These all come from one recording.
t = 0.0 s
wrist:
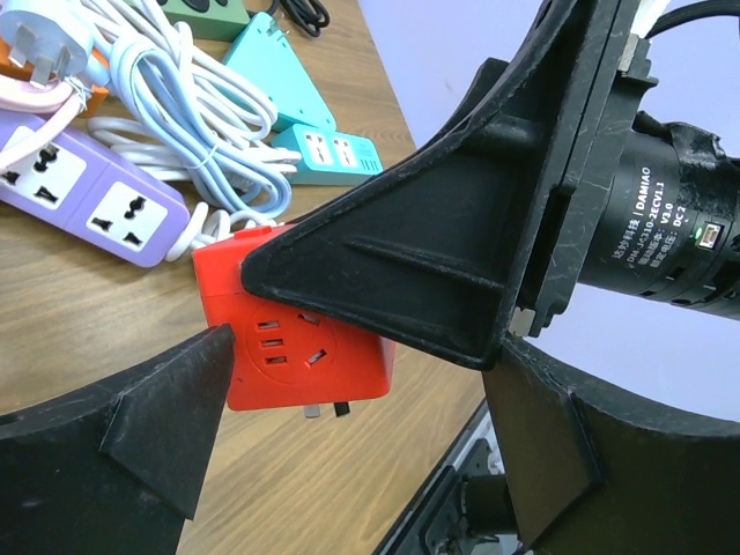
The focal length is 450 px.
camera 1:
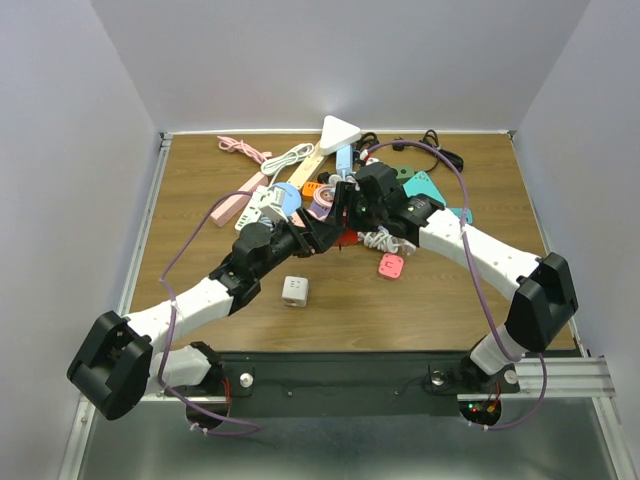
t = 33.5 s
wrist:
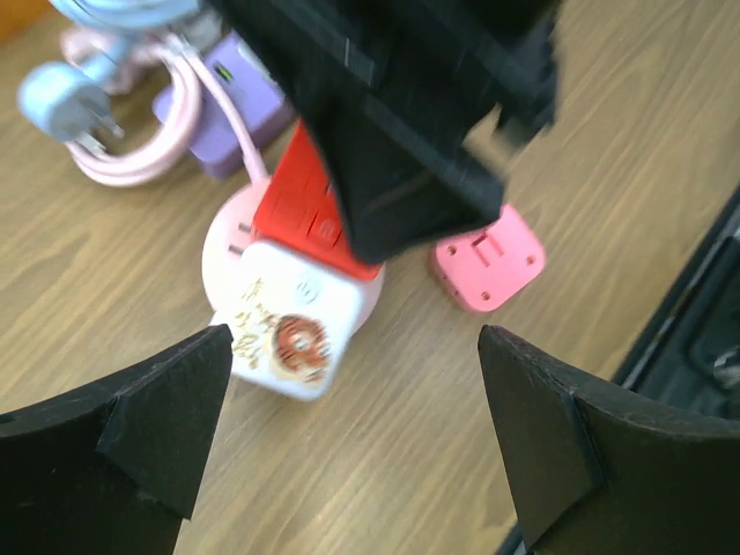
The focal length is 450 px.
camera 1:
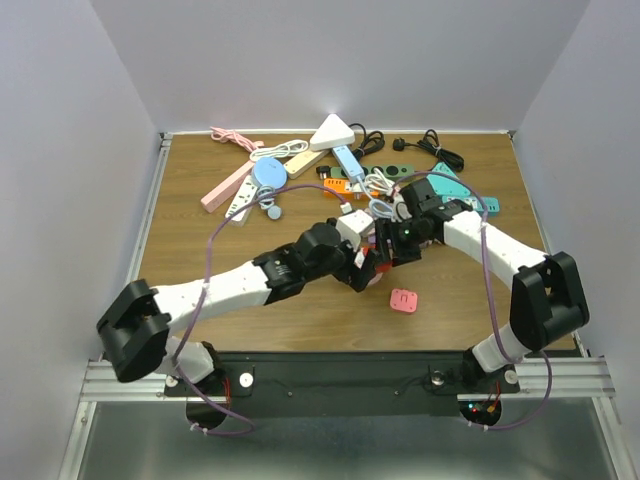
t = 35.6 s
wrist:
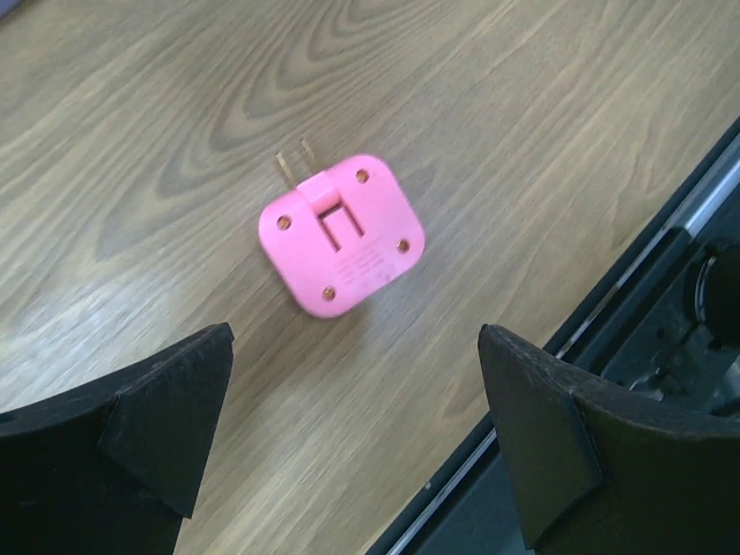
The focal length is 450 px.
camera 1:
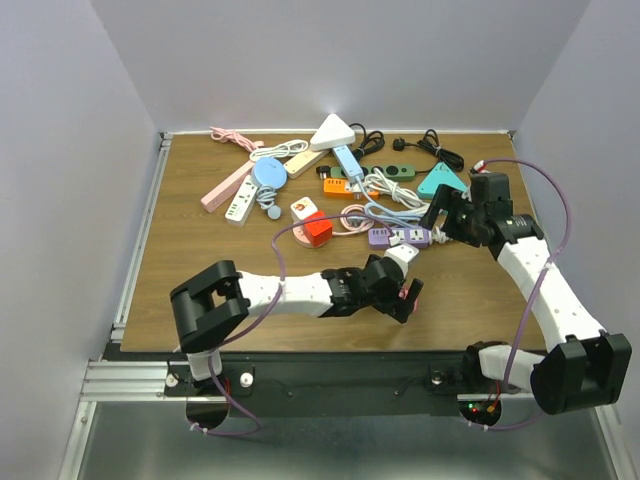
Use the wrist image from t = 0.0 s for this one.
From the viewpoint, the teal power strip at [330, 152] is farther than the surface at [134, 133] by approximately 145 millimeters.
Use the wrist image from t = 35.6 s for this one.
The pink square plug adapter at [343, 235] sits 196 millimeters from the camera.
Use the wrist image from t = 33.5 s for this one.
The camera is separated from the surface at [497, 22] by 115 millimeters.
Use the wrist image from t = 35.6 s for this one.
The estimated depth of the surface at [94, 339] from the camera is 186 millimeters.
